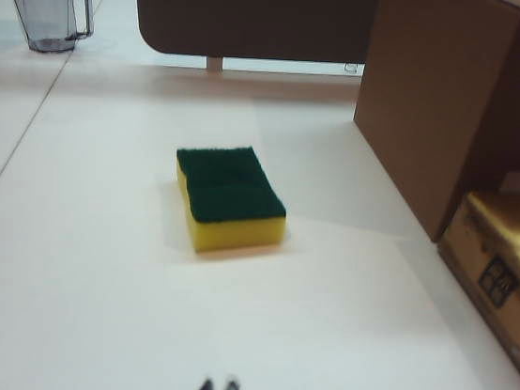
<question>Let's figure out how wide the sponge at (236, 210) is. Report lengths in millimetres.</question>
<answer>69 millimetres</answer>
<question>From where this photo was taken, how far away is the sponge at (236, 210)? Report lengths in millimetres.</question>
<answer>311 millimetres</answer>
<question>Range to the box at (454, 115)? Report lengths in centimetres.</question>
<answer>31.6 centimetres</answer>
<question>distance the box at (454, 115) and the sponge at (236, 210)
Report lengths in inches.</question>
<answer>6.9 inches</answer>
